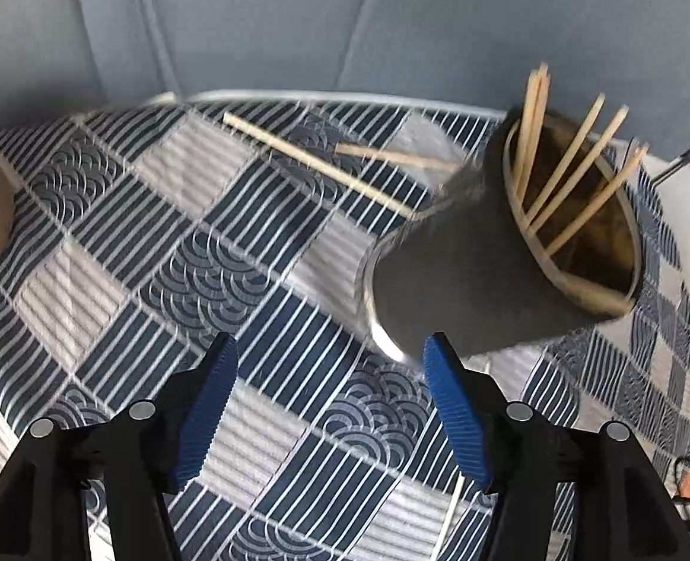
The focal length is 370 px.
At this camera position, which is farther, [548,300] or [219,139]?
[219,139]

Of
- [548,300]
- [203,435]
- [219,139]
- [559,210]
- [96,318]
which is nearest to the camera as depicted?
[203,435]

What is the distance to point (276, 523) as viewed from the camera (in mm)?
202

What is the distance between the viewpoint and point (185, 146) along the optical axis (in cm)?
25.6

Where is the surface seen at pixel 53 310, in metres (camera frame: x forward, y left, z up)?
(0.195, 0.202, -0.026)

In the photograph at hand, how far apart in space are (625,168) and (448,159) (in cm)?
19.8

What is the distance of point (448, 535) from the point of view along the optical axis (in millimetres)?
227

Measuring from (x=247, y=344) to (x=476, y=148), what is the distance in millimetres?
287

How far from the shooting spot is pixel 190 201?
24.6 centimetres

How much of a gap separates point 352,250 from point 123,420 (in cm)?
21.8

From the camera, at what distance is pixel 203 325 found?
22.6 cm

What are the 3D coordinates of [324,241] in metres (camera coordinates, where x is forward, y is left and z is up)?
(0.267, 0.015, 0.028)

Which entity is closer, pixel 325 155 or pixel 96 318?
pixel 96 318

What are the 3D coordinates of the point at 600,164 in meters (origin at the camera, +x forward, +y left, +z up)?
(0.152, -0.136, 0.058)

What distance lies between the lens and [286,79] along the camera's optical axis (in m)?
0.271

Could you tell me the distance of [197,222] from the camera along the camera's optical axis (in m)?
0.243

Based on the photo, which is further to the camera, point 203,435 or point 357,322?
point 357,322

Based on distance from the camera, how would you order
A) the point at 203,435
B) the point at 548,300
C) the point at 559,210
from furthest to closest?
the point at 559,210 > the point at 548,300 > the point at 203,435

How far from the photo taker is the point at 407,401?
25.1cm

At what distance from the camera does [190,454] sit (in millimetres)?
72

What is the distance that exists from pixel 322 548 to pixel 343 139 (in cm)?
32.1

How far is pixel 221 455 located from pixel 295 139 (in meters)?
0.246

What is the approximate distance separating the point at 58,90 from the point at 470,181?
31.4 centimetres
